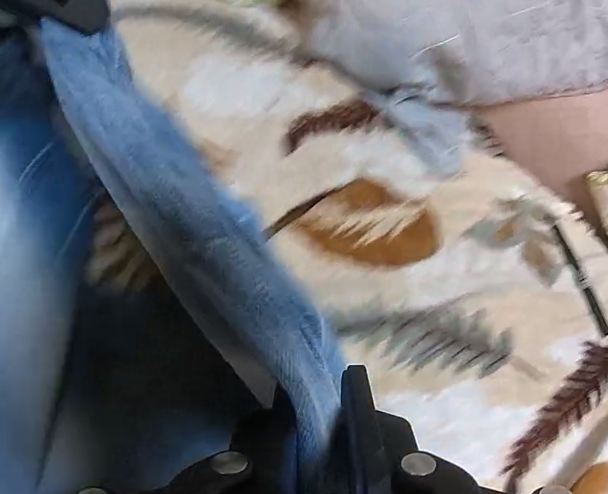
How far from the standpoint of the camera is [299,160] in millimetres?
360

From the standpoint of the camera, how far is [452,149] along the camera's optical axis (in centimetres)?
44.9

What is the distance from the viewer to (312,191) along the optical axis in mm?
349

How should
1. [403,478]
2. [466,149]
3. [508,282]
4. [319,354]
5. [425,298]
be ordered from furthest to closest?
[466,149] → [508,282] → [425,298] → [319,354] → [403,478]

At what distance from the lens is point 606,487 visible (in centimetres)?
27.0

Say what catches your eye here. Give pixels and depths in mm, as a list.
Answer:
- bedspread (383, 211): 357 mm

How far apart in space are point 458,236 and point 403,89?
15.6 cm

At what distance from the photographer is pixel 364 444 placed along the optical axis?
0.083 meters

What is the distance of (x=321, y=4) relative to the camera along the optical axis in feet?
1.301

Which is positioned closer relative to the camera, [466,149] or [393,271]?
[393,271]

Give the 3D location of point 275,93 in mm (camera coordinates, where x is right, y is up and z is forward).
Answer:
(-26, 140, 391)

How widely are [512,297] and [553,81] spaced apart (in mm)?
258

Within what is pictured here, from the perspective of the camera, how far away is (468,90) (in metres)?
0.428

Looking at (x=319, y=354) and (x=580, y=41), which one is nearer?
(x=319, y=354)

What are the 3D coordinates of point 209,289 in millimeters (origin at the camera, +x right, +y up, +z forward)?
(-22, -10, 100)

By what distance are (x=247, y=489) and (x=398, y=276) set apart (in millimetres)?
279

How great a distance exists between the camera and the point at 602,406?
345 mm

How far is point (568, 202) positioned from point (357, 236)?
34.9 cm
